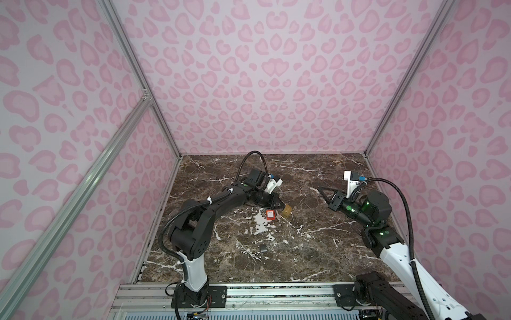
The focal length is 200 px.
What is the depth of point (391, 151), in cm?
106.1
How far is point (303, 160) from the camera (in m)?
1.197
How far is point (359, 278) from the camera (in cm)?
68.1
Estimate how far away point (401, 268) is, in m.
0.494
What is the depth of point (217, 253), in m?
0.855
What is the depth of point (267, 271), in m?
0.809
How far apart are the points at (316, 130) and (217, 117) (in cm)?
56.2
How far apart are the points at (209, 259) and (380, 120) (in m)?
1.111
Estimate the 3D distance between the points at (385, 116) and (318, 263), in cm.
81.8
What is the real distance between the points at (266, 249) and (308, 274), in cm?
19.3
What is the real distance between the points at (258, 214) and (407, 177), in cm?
73.8
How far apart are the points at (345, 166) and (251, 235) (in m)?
0.676
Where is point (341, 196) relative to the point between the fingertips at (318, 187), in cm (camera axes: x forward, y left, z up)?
-9.5, -4.6, -2.1
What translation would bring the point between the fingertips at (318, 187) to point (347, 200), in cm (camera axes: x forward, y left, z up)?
-7.8, -7.0, -3.4
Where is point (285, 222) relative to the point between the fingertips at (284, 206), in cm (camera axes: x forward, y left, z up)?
7.6, -1.4, -8.8
